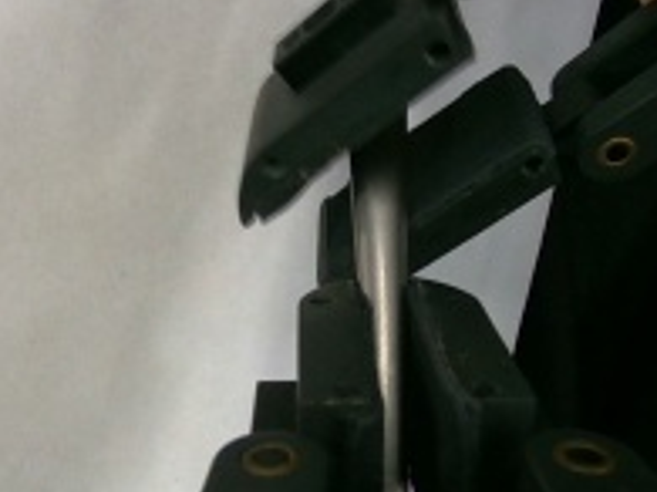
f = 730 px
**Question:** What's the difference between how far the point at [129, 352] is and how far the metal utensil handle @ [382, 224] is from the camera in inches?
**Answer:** 2.5 inches

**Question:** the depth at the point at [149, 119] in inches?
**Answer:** 6.7 inches

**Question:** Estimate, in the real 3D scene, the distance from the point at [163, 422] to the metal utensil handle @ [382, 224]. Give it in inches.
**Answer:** 3.5 inches

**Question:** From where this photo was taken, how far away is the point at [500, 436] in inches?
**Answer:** 2.5 inches

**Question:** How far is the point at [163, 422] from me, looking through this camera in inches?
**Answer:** 6.4 inches

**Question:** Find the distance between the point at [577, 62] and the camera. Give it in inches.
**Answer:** 4.7 inches

